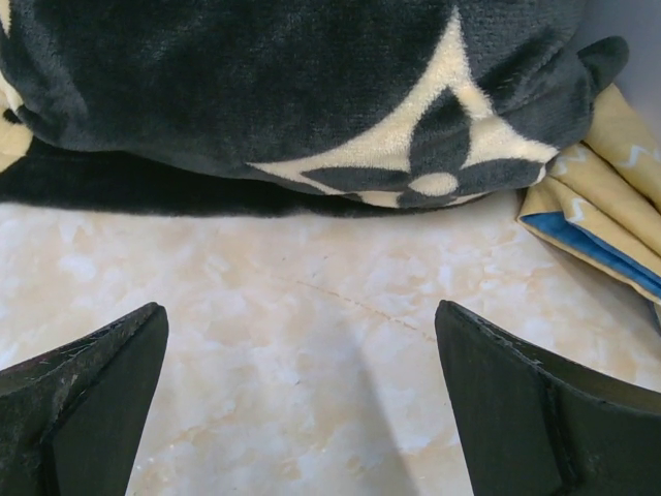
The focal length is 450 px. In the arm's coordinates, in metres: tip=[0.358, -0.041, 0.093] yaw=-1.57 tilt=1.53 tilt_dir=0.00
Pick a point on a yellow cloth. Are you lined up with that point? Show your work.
Yellow cloth: at (640, 207)
Spot straight below the gripper: (310, 397)
Offset right in the picture ≈ 0.172 m
Offset up in the picture ≈ 0.083 m
Picture right, in the arm's axes = (cos(yaw), sin(yaw)) = (cos(-1.57), sin(-1.57)) = (0.001, -1.000)
Picture up, in the arm's axes = (-sin(yaw), cos(yaw)) = (1.000, 0.001)
Move = offset right * picture right + offset up * picture up = 0.172 * (0.001, -1.000) + 0.083 * (1.000, 0.001) = (0.083, -0.172) m
New position = tip + move = (0.358, -0.041) + (0.083, -0.172) = (0.441, -0.213) m
Length of the move = sqrt(0.083^2 + (-0.172)^2) = 0.191 m
Lined up (within 0.02 m)? 0.191 >= 0.02, so no
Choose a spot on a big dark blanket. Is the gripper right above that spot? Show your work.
Big dark blanket: at (289, 93)
Spot straight below the gripper: (310, 397)
Offset right in the picture ≈ -0.006 m
Offset up in the picture ≈ 0.095 m
Picture right, in the arm's axes = (cos(yaw), sin(yaw)) = (cos(-1.57), sin(-1.57)) = (0.001, -1.000)
Picture up, in the arm's axes = (-sin(yaw), cos(yaw)) = (1.000, 0.001)
Move = offset right * picture right + offset up * picture up = -0.006 * (0.001, -1.000) + 0.095 * (1.000, 0.001) = (0.095, 0.006) m
New position = tip + move = (0.358, -0.041) + (0.095, 0.006) = (0.453, -0.035) m
Length of the move = sqrt(0.095^2 + 0.006^2) = 0.095 m
Lined up (within 0.02 m)? 0.095 >= 0.02, so no
